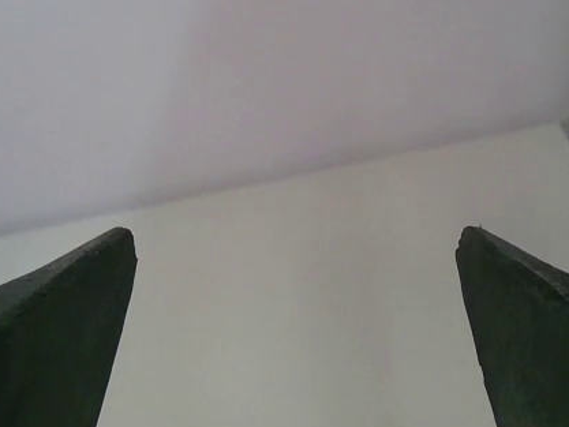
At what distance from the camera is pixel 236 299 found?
73.0 centimetres

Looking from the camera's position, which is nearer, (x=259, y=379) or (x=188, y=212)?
(x=259, y=379)

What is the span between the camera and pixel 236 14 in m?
0.720

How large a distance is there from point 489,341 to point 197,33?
2.303 feet

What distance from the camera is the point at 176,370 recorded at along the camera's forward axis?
680 millimetres

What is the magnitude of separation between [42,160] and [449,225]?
2.227 feet

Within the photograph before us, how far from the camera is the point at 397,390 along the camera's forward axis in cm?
56.8

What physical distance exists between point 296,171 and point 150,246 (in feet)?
0.879

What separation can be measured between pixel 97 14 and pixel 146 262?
0.374m

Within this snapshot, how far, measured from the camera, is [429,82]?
77.4 centimetres

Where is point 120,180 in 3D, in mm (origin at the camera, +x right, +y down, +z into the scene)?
(-287, -59, 943)

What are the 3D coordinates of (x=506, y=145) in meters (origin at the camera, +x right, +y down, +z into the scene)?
(0.331, -0.102, 0.776)

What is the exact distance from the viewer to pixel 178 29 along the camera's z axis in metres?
0.740

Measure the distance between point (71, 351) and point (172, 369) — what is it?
0.604m

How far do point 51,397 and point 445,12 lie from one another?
0.722 metres

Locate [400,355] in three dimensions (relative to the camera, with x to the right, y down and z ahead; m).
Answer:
(0.128, 0.155, 0.594)

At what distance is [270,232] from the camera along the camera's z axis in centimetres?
80.4

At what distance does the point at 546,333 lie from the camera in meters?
0.097

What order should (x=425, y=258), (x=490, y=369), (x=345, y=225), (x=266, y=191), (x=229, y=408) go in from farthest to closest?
(x=266, y=191) > (x=345, y=225) > (x=425, y=258) > (x=229, y=408) > (x=490, y=369)

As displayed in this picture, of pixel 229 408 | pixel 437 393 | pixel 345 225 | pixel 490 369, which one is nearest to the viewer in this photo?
pixel 490 369

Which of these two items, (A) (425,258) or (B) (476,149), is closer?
(A) (425,258)

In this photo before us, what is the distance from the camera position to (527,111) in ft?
2.616
